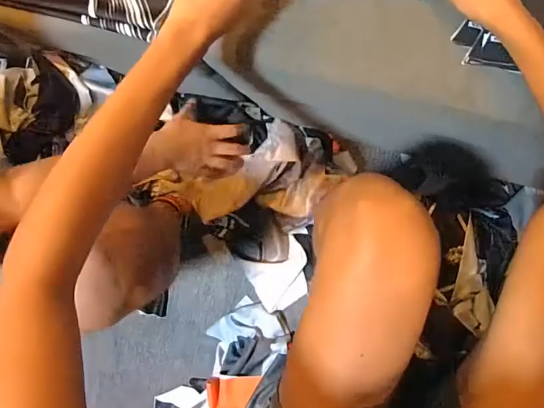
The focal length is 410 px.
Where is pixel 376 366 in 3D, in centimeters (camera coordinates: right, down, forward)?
(8.0, 13.2, 30.2)

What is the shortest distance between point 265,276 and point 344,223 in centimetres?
50.5

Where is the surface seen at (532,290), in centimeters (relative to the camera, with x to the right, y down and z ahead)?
(20.3, 7.7, 27.5)

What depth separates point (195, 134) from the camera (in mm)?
651

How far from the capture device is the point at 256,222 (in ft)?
2.580

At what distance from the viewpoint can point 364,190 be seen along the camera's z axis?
0.303 m

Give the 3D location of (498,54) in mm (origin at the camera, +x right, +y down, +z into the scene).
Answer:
(228, -144, 346)

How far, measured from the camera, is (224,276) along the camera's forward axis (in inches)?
32.66

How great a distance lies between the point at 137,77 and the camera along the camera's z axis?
1.035ft

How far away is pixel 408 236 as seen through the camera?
11.27 inches

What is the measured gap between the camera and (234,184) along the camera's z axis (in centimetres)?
73.0

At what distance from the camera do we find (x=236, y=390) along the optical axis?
0.738 metres

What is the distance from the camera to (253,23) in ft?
1.374
